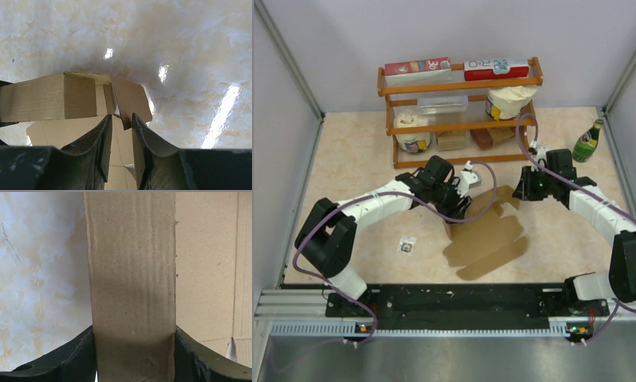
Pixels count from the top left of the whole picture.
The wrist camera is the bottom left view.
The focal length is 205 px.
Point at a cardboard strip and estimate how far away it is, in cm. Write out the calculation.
Position in the image: (133, 282)
Edges: (91, 296), (175, 295)
Apparent size = sqrt((175 - 91)**2 + (296 - 295)**2) = 84 px
True size ~ 4.8 cm
Depth = focal length * true size / apparent size = 205 * 4.8 / 84 = 11.7 cm
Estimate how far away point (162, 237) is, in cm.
10.9
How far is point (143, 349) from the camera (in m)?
0.123
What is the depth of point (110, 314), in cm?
11.9
